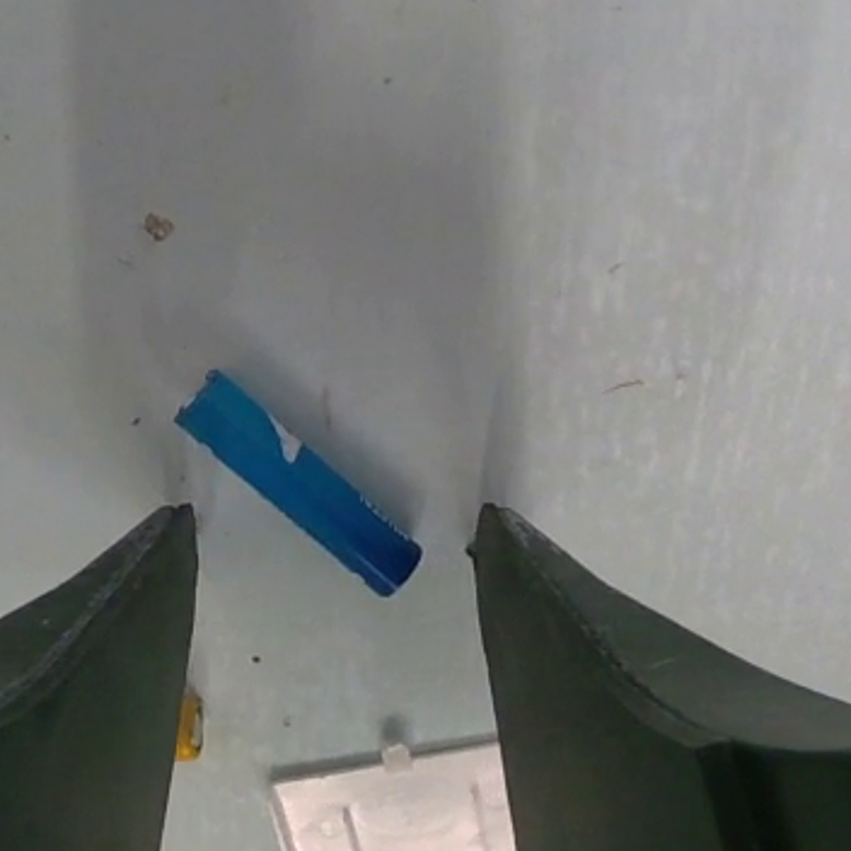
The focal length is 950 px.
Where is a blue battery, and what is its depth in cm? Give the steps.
Position in the image: (226, 421)
Opposite edges: (195, 394), (407, 575)
Size in the image = sqrt((407 - 195)^2 + (575 - 394)^2) = 279 px
True size ≈ 4.4 cm
Depth = focal length * true size / size in the image = 950 * 4.4 / 279 = 15.0 cm
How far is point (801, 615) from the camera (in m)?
0.15
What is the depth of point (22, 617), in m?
0.10
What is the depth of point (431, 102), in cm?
13.2
